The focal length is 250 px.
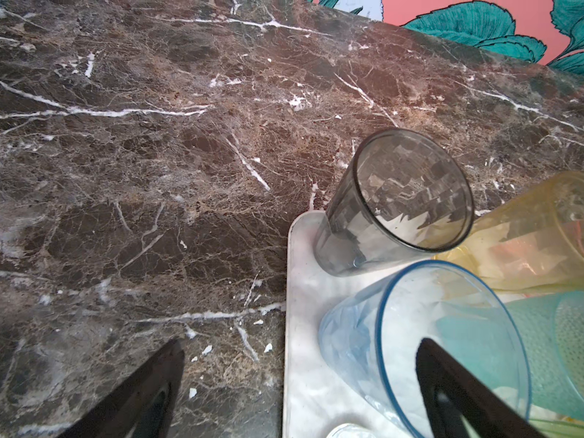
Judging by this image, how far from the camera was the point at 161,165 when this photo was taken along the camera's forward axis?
0.922 feet

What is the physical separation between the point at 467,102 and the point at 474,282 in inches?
16.74

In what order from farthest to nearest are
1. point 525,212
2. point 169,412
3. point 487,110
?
point 487,110
point 525,212
point 169,412

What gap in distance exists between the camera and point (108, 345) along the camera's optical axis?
0.706 feet

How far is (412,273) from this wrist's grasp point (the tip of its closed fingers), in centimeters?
7.9

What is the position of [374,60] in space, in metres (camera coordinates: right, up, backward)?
(0.145, 0.261, -0.422)

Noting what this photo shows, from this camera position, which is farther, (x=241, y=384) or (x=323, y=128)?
(x=323, y=128)

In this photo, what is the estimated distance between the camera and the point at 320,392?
0.227 m

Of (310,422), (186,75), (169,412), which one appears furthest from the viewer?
(186,75)

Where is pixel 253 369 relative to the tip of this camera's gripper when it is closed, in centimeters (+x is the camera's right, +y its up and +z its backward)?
(-3.6, -7.9, -13.2)

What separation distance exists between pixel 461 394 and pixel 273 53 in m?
0.433

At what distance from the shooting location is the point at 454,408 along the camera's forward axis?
0.078 m

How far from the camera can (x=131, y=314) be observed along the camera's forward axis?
0.741ft

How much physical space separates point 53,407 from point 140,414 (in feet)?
0.659

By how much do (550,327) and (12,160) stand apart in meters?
0.484

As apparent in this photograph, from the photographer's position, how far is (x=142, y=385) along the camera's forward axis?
0.244 feet

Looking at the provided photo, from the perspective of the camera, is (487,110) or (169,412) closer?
(169,412)

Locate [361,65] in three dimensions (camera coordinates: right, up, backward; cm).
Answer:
(11.9, 24.4, -41.0)

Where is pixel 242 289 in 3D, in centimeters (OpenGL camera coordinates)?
(-5.0, -6.6, -25.0)

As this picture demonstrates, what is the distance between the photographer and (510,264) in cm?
20.7

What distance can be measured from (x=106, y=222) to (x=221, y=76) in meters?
0.231

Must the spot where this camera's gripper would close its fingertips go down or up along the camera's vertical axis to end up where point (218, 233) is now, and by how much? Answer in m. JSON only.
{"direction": "up", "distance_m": 0.034}

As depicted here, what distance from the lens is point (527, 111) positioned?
0.452 meters

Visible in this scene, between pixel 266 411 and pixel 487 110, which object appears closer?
pixel 266 411

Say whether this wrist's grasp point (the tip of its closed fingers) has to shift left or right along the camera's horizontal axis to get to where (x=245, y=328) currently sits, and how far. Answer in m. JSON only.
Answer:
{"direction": "left", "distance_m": 0.045}

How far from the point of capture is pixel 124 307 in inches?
8.93

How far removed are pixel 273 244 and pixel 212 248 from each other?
63 mm
